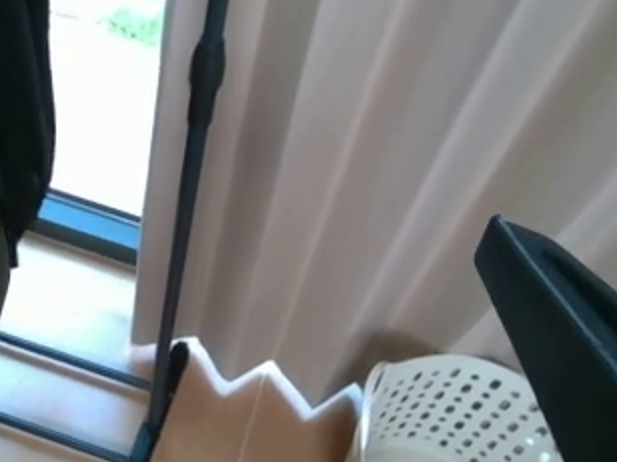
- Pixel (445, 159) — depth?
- 89.0 cm, roughly.
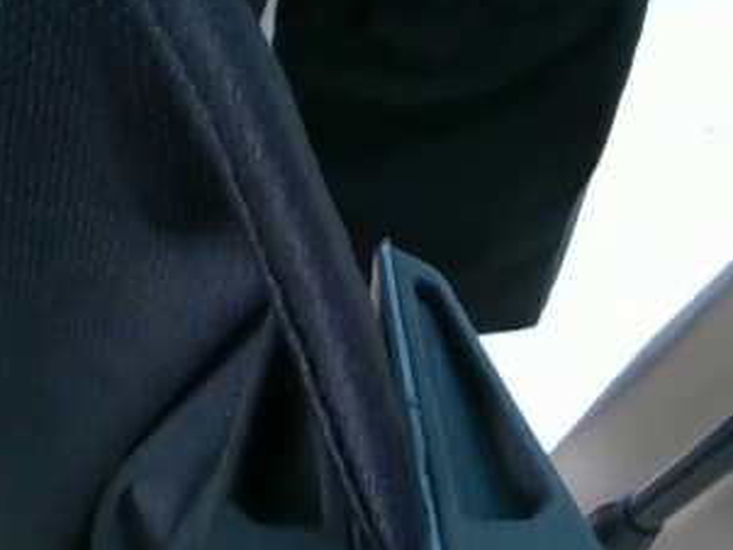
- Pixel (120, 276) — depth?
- 11.0 cm, roughly.
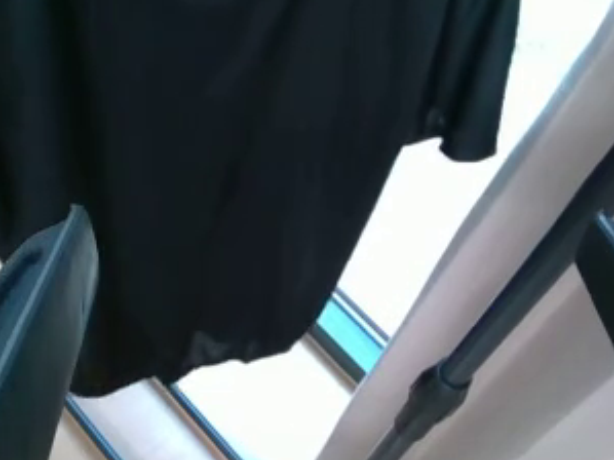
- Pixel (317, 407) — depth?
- 128.8 cm, roughly.
